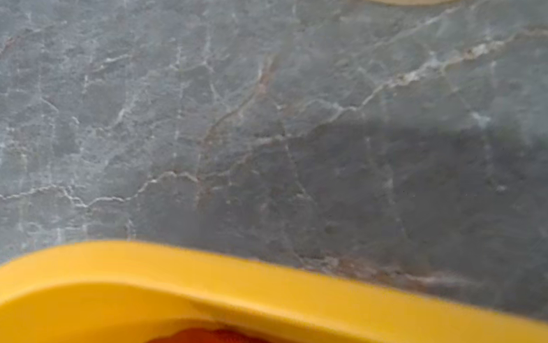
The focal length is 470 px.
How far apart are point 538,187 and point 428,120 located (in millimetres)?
28

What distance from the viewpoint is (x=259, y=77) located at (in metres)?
0.140

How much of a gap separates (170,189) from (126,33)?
2.14 inches

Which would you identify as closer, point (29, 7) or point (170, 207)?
point (170, 207)

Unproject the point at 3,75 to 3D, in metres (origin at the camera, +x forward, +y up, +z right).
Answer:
(0.162, 0.032, -0.098)

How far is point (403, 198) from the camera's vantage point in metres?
0.121

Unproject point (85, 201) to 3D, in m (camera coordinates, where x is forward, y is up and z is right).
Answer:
(0.139, -0.009, -0.059)

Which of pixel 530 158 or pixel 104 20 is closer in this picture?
pixel 530 158

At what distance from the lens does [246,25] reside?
146 mm

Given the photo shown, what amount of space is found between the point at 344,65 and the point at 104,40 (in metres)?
0.079

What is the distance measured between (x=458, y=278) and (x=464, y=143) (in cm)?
3.0

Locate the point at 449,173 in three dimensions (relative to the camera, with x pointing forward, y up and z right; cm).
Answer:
(12.1, -0.2, 4.0)

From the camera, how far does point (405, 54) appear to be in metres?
0.133

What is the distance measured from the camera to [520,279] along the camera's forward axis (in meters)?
0.111

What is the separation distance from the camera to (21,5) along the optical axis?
0.170 meters

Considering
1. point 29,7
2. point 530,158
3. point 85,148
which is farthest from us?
point 29,7

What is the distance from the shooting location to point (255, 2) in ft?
0.485

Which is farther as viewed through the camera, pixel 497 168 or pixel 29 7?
pixel 29 7

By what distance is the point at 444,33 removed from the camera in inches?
5.21

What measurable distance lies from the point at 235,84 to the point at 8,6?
0.100 metres

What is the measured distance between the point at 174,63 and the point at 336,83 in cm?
5.0

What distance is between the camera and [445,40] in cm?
13.2

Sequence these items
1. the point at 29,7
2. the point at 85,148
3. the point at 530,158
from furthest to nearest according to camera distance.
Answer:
1. the point at 29,7
2. the point at 85,148
3. the point at 530,158
